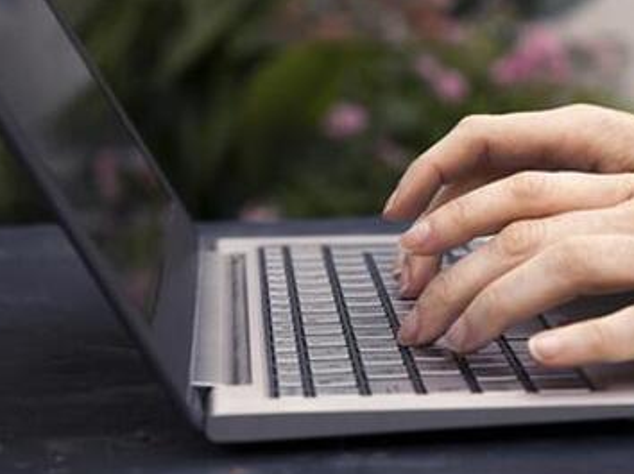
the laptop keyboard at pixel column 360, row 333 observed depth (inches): 36.4
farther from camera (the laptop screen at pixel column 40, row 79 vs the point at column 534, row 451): laptop screen at pixel column 40, row 79
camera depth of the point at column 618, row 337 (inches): 32.9
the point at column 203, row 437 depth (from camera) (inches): 32.9
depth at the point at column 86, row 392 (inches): 35.2
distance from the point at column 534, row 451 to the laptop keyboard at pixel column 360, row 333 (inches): 4.6
